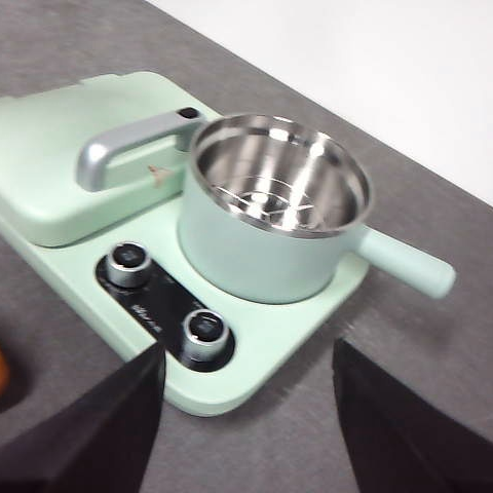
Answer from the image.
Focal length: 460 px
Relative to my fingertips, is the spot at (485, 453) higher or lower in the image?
lower
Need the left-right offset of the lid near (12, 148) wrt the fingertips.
20.2 centimeters to the left
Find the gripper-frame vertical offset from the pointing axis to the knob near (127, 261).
6.9 centimeters down
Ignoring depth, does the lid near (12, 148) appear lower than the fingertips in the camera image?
no
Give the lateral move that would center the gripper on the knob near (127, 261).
9.4 centimeters to the left
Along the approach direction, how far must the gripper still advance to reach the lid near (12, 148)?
29.7 centimeters
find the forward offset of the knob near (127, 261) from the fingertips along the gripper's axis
22.5 centimeters
